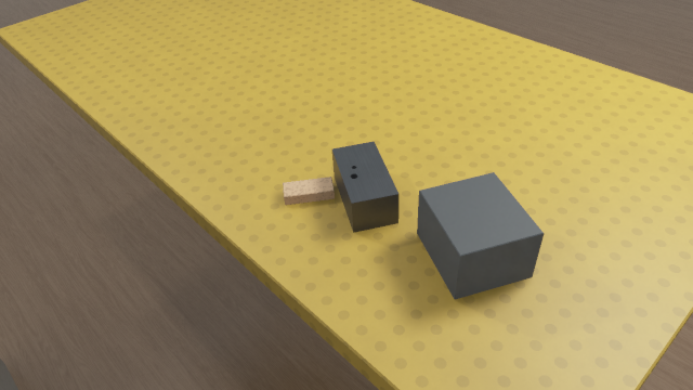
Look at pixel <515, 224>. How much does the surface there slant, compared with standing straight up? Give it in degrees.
90
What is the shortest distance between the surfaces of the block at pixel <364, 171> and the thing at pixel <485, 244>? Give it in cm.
2.6
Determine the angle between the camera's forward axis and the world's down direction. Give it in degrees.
48
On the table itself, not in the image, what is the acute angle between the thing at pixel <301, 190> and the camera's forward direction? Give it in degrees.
85
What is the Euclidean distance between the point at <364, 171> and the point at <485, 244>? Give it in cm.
17.6
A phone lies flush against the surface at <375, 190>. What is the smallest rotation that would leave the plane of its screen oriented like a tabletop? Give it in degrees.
0
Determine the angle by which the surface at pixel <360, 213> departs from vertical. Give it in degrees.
0
